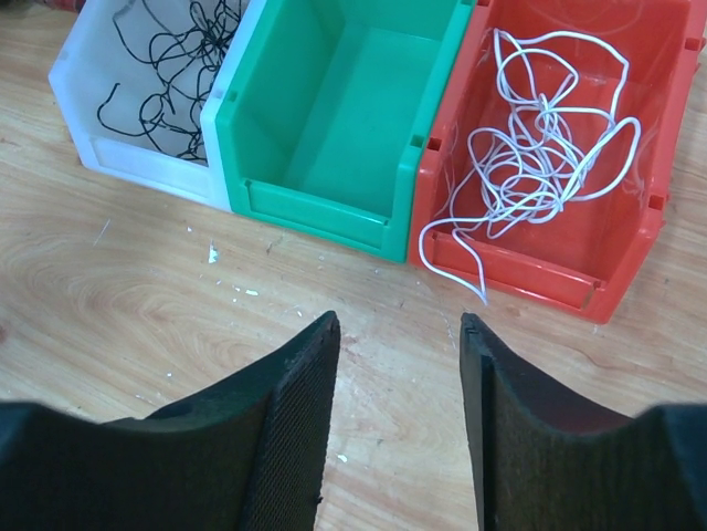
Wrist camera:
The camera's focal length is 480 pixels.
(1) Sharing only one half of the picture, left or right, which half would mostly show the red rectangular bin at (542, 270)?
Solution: right
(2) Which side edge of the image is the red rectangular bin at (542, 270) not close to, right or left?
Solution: left
